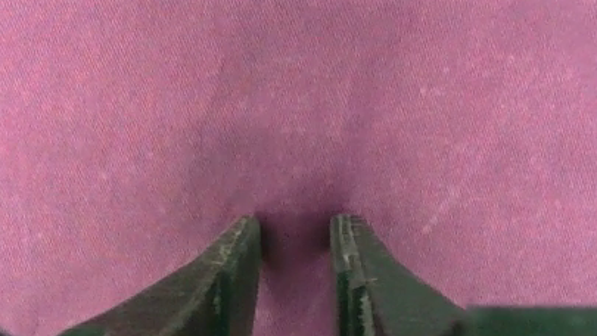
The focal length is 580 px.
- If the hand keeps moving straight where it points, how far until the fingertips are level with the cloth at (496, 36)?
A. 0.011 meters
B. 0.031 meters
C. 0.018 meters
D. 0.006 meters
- B
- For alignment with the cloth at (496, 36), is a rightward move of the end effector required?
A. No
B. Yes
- B
